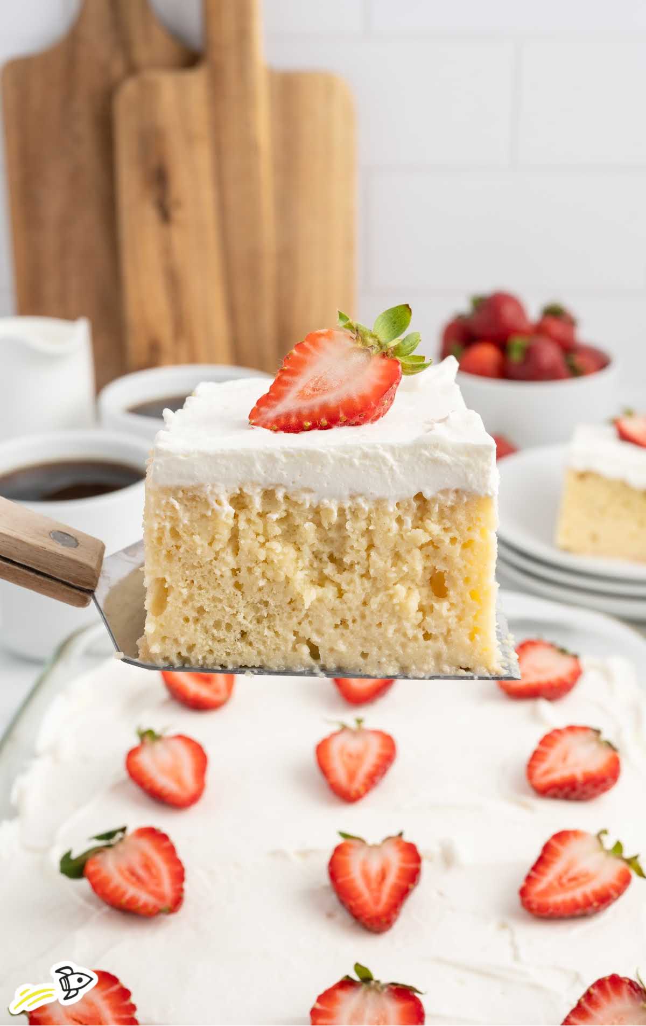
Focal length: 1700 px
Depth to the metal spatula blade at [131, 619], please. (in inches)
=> Depth: 15.9 in.
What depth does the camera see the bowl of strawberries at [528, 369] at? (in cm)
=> Roughly 66.9 cm.
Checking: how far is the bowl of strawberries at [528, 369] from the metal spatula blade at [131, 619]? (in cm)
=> That's roughly 30.5 cm.
